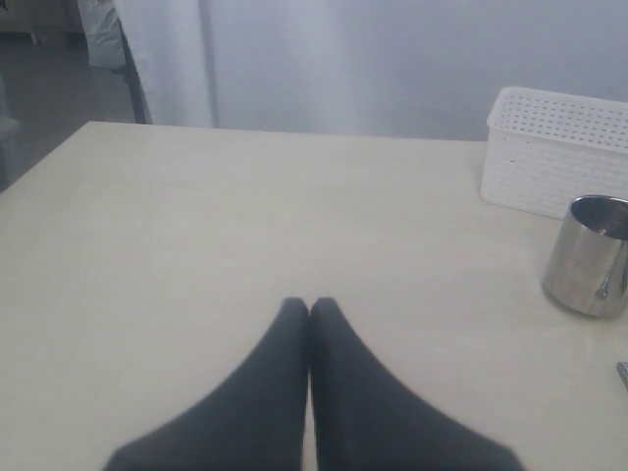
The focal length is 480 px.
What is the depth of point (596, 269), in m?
0.374
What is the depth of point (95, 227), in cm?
49.5
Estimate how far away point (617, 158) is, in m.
0.472
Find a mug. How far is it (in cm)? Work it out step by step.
Location: (589, 255)
Opposite edges: (585, 195), (585, 315)
Size in the image = 315 - 195 = 120 px
Actual size: about 9.8 cm
Depth = focal length * actual size / size in the image = 480 * 9.8 / 120 = 39.2 cm
